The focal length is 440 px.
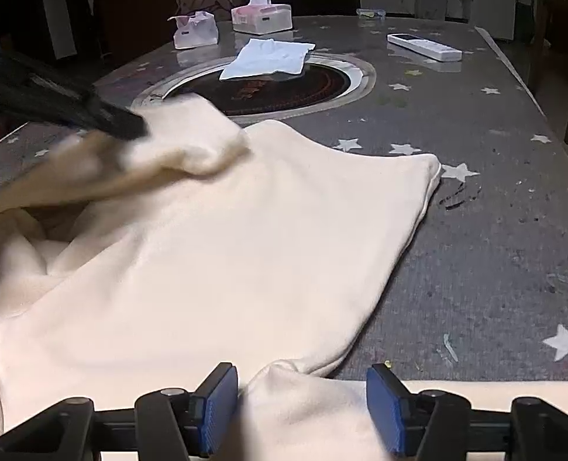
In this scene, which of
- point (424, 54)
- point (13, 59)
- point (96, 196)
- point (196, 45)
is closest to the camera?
point (13, 59)

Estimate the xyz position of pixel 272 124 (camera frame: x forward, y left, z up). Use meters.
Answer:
(0.343, 0.010, 0.085)

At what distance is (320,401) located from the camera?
154 mm

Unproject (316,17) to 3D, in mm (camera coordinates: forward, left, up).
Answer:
(971, -73, 523)

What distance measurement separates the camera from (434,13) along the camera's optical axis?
406.0cm

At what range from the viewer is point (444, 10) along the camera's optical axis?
4.010 m

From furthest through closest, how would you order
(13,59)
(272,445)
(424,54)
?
(424,54) → (13,59) → (272,445)

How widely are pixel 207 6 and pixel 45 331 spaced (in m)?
4.361

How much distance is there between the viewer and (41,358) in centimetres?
18.8

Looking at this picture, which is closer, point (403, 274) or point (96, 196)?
point (403, 274)

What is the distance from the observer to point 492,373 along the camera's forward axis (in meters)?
0.167

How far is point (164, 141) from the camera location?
0.291 m

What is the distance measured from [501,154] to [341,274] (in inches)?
8.30

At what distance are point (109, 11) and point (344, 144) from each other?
391.3 centimetres

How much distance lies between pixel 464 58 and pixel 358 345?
22.69 inches

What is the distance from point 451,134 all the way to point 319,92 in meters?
0.179

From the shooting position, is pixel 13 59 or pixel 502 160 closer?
pixel 13 59

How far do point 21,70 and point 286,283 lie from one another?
0.175 m

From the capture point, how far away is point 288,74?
56.7 centimetres

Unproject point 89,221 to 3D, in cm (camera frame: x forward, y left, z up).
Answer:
(27.2, 13.0, 0.8)

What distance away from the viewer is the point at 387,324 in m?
0.197

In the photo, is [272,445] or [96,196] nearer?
[272,445]

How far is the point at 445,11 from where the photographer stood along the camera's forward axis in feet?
13.154
